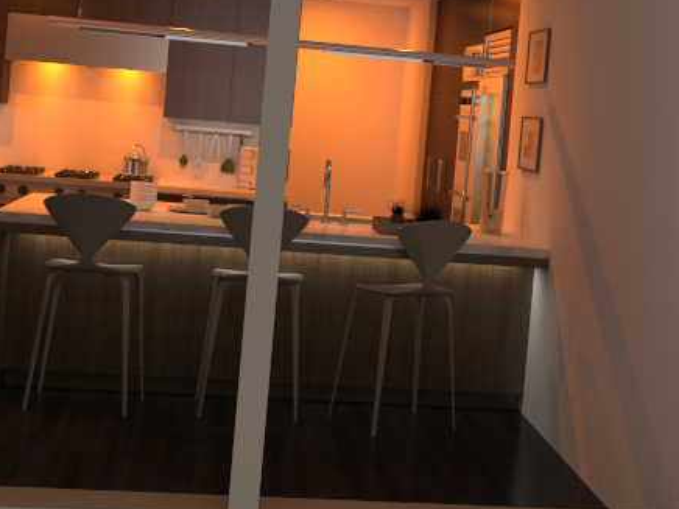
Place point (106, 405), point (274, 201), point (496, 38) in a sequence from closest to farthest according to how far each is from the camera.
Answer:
point (274, 201)
point (106, 405)
point (496, 38)

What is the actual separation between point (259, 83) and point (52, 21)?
269 centimetres

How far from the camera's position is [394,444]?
21.5 ft

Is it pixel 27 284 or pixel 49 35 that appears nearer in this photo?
pixel 27 284

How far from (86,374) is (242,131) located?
318cm

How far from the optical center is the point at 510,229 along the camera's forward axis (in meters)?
8.03

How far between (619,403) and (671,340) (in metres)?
0.70

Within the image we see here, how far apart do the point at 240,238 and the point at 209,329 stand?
0.66m

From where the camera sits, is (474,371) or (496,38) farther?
(496,38)

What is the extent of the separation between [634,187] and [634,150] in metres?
0.16

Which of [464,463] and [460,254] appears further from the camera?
[460,254]

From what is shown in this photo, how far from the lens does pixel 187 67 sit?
31.9ft

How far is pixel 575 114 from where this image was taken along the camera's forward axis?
6.64 meters

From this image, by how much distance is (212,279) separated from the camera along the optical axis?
7.20 meters

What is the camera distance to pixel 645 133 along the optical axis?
546 cm

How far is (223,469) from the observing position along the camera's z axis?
5935 millimetres

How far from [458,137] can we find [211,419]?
4117 mm

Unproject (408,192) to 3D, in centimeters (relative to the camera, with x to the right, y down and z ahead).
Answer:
(63, -56, 1255)

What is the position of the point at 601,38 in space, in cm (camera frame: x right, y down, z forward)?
(120, -99, 623)

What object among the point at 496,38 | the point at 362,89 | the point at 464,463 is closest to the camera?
the point at 464,463

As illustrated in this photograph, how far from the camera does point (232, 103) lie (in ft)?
32.0

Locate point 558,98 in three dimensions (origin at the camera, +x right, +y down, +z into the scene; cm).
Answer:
(112, -80, 702)

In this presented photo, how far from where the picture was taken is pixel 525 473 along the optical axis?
20.2ft
